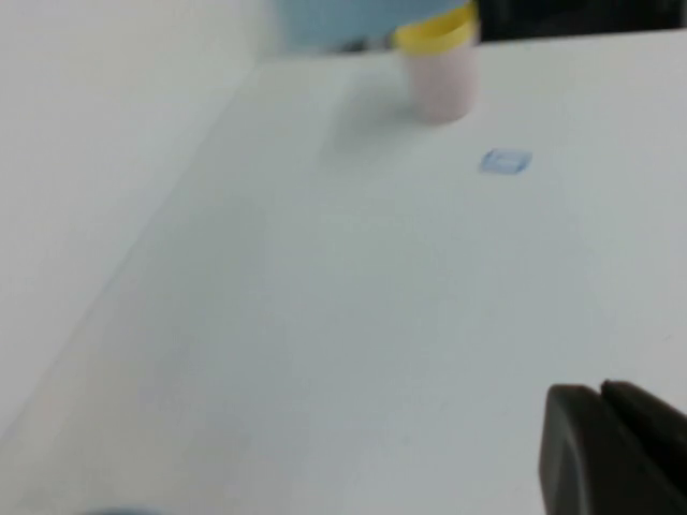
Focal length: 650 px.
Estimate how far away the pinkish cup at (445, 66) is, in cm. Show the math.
Physical span ≈ 6.7 cm
Opposite edges: (409, 77), (476, 57)
Apparent span = √((476 - 409)² + (77 - 57)²) = 70 px
Distance = focal length × physical span / apparent span = 650 × 6.7 / 70 = 62.2 cm
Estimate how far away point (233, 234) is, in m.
0.67
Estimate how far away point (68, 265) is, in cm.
60.5
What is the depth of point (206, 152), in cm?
77.9
